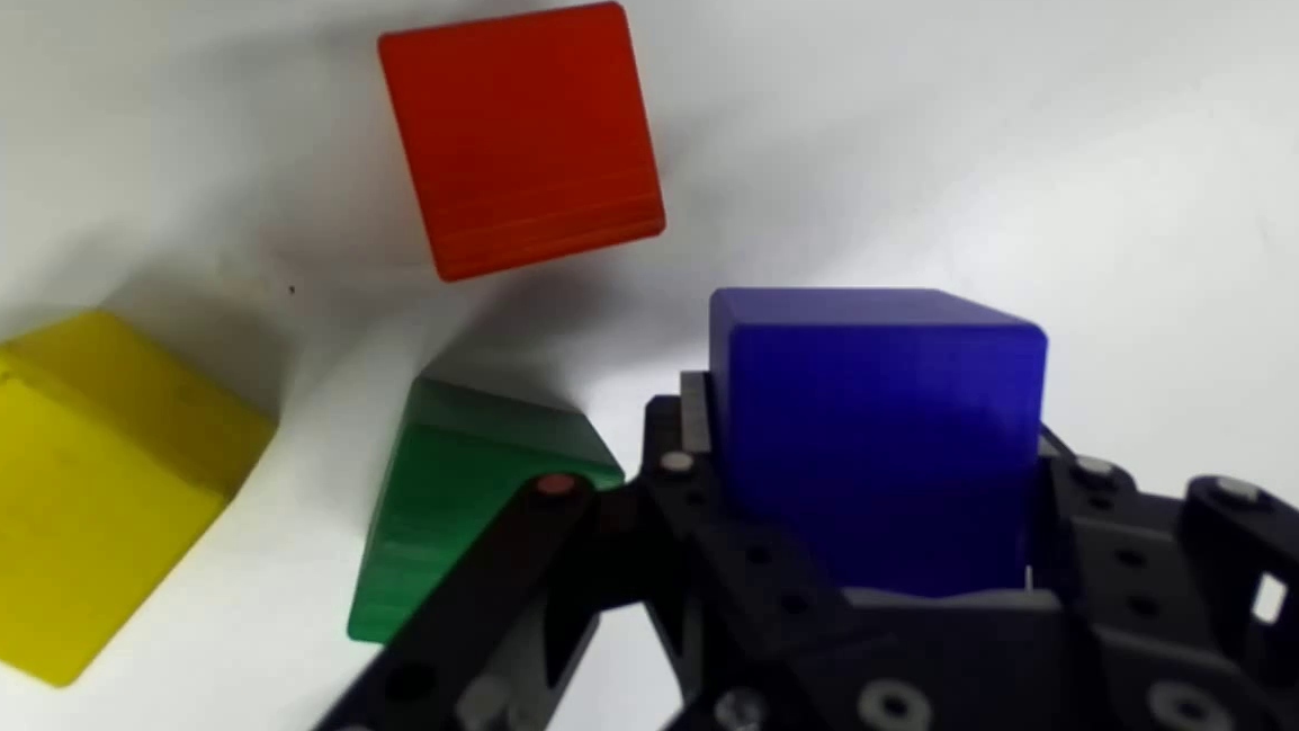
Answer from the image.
Question: To pick up the red cube at pixel (513, 87), how wide is it across?
Answer: 4.9 centimeters.

Question: Give me the depth of the green cube at pixel (478, 442).
Answer: 16.5 centimeters.

Question: Given the yellow cube at pixel (118, 445) and the blue cube at pixel (874, 380), return the one farther from the camera.
Answer: The yellow cube.

